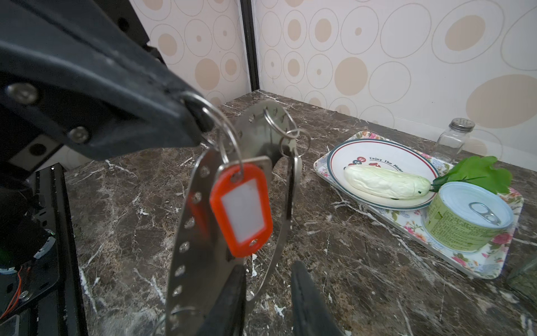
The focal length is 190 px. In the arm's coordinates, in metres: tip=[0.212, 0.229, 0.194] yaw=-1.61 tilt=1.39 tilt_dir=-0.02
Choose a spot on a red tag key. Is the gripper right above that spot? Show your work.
Red tag key: at (243, 210)
Going straight down, the gripper lands at: (269, 274)
Error right in the image ~ -0.005 m
Error up in the image ~ -0.001 m
Image right, in the arm's axes = (cos(yaw), sin(yaw)) = (cos(-1.61), sin(-1.61)) = (-0.039, -0.999)
Image up, in the arm's axes = (-sin(yaw), cos(yaw)) = (0.999, -0.039)
Move = error right * image right + error up * image up = -0.005 * (-0.039, -0.999) + (-0.001) * (0.999, -0.039) = (-0.001, 0.005) m
Target = tip + move = (0.212, 0.229) + (-0.001, 0.005) = (0.211, 0.234) m
Distance to move = sqrt((-0.001)**2 + 0.005**2) = 0.005 m
Lined up (within 0.02 m)? 0.005 < 0.02, so yes
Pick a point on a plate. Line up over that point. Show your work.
Plate: at (377, 151)
Going straight down, the gripper lands at: (269, 274)
Error right in the image ~ 0.236 m
Error up in the image ~ 0.320 m
Image right, in the arm's axes = (cos(yaw), sin(yaw)) = (cos(-1.61), sin(-1.61)) = (-0.039, -0.999)
Image up, in the arm's axes = (-sin(yaw), cos(yaw)) = (0.999, -0.039)
Move = error right * image right + error up * image up = 0.236 * (-0.039, -0.999) + 0.320 * (0.999, -0.039) = (0.310, -0.248) m
Target = tip + move = (0.212, 0.229) + (0.310, -0.248) = (0.522, -0.019) m
Distance to move = sqrt(0.310**2 + (-0.248)**2) = 0.397 m
Lined up before moving (within 0.02 m)? 0.397 >= 0.02, so no
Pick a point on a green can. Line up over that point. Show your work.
Green can: at (470, 215)
Going straight down, the gripper lands at: (269, 274)
Error right in the image ~ 0.254 m
Error up in the image ~ 0.117 m
Image right, in the arm's axes = (cos(yaw), sin(yaw)) = (cos(-1.61), sin(-1.61)) = (-0.039, -0.999)
Image up, in the arm's axes = (-sin(yaw), cos(yaw)) = (0.999, -0.039)
Move = error right * image right + error up * image up = 0.254 * (-0.039, -0.999) + 0.117 * (0.999, -0.039) = (0.107, -0.258) m
Target = tip + move = (0.212, 0.229) + (0.107, -0.258) = (0.319, -0.029) m
Distance to move = sqrt(0.107**2 + (-0.258)**2) = 0.279 m
Lined up before moving (within 0.02 m)? 0.279 >= 0.02, so no
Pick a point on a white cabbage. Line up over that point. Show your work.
White cabbage: at (386, 181)
Going straight down, the gripper lands at: (269, 274)
Error right in the image ~ 0.188 m
Error up in the image ~ 0.196 m
Image right, in the arm's axes = (cos(yaw), sin(yaw)) = (cos(-1.61), sin(-1.61)) = (-0.039, -0.999)
Image up, in the arm's axes = (-sin(yaw), cos(yaw)) = (0.999, -0.039)
Move = error right * image right + error up * image up = 0.188 * (-0.039, -0.999) + 0.196 * (0.999, -0.039) = (0.188, -0.195) m
Target = tip + move = (0.212, 0.229) + (0.188, -0.195) = (0.400, 0.034) m
Distance to move = sqrt(0.188**2 + (-0.195)**2) = 0.271 m
Lined up before moving (within 0.02 m)? 0.271 >= 0.02, so no
